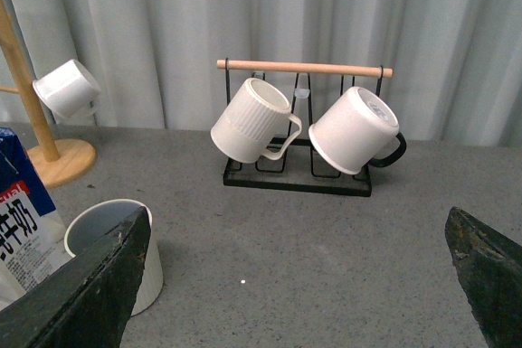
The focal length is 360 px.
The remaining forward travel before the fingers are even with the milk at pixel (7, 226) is 13.6 centimeters.
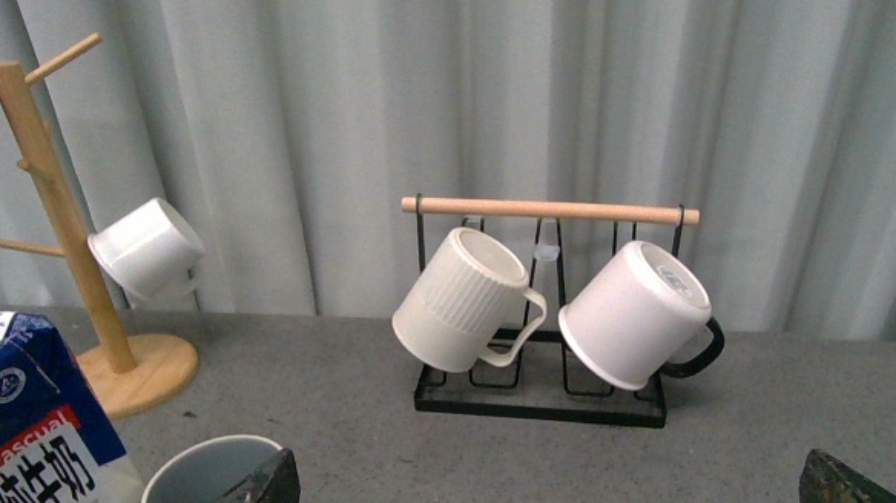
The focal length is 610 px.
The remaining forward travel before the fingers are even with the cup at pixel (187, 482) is 19.4 centimeters.
